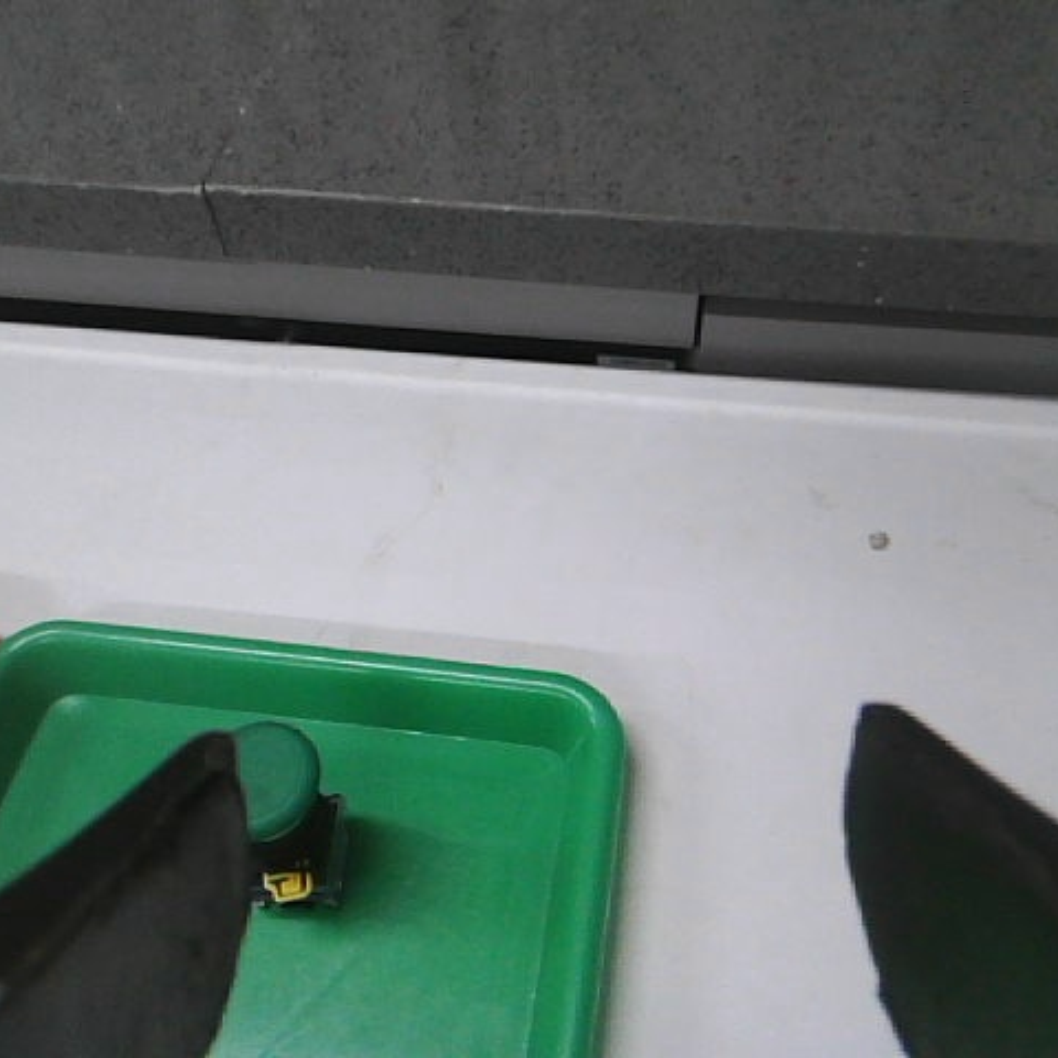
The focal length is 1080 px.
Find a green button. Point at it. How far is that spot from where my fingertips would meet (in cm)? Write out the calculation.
Where the fingertips would meet: pixel (560, 801), depth ≈ 11.7 cm
Green button: pixel (278, 759), depth ≈ 33.7 cm
Ahead = object depth - fingertip depth = 33.7 - 11.7 = 22.0 cm
Right of the fingertips ≈ -8.2 cm
Down from the fingertips ≈ 4.7 cm
Total distance = √(ahead² + right² + down²) = √(22.0² + (-8.2)² + 4.7²) = 23.9 cm
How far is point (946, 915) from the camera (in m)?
0.090
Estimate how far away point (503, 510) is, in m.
0.495
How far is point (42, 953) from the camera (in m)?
0.074
